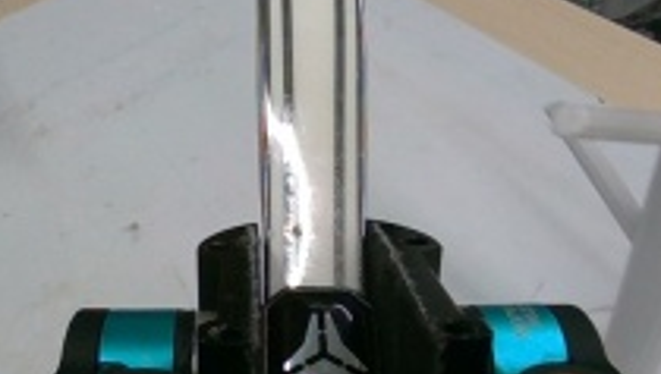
For my depth test, please say which of the surface at (653, 45) and the surface at (618, 231) is the farther object. Answer in JSON.
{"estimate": "surface at (653, 45)"}
Need to know the nearer one: the surface at (23, 36) or the surface at (536, 287). Answer in JSON.
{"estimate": "surface at (536, 287)"}
What is the true 3D distance from the surface at (621, 136) to the surface at (23, 36)? I need it in mm. Answer in JSON.
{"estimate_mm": 501}
Please report the distance between the lens and the surface at (520, 33). I need it in mm. Answer in JSON.
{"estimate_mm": 470}
